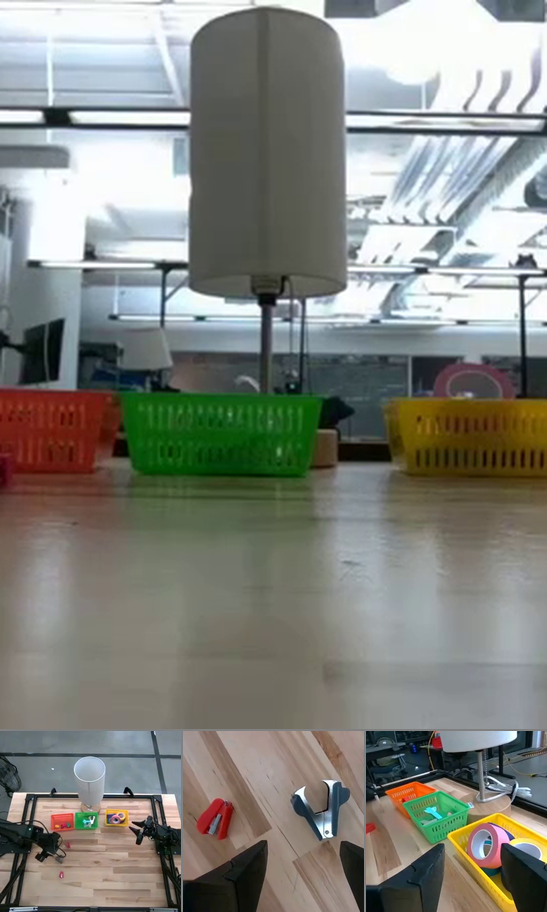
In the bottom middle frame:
how much to move the arm left or right and up or down so it lines up with the small red stapler at <215, 819>
In inches, please.
left: 3.4 inches, up: 0.2 inches
Alignment to the blue-handled metal staple remover at <327, 823>, two components please: lateral and vertical. In inches, please.
right: 1.0 inches, up: 0.1 inches
The blue-handled metal staple remover at <327, 823> — how far ahead of the fingertips along the approach axis? In inches, please.
around 2.0 inches
